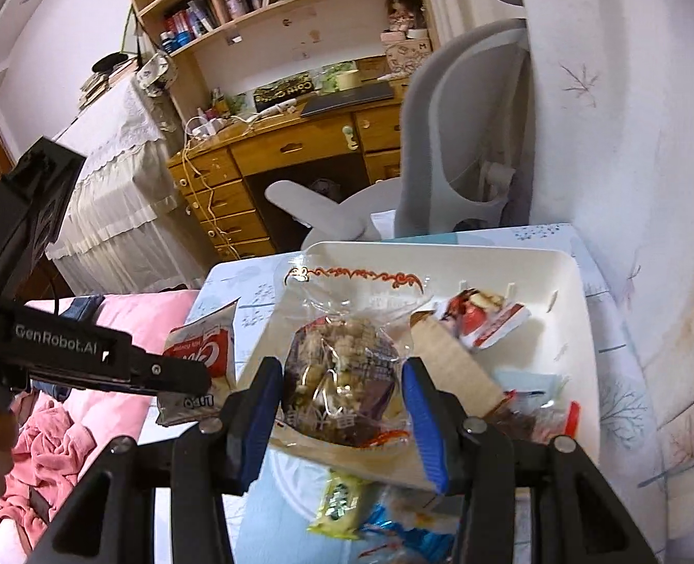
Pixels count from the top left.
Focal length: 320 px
Locate a cookie packet with one point.
=> (x=206, y=350)
What's the front-to-back distance from the grey office chair at (x=460, y=143) to the spot at pixel (x=286, y=14), relative to the camera?
=> 61 cm
Is the camera closer to the spot at pixel (x=375, y=160) than to the spot at pixel (x=468, y=478)? (yes/no)
=> No
Which has more distance from the camera: the spot at pixel (x=201, y=408) or the spot at pixel (x=353, y=412)?
=> The spot at pixel (x=201, y=408)
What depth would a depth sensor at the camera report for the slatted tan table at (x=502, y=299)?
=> Not in this picture
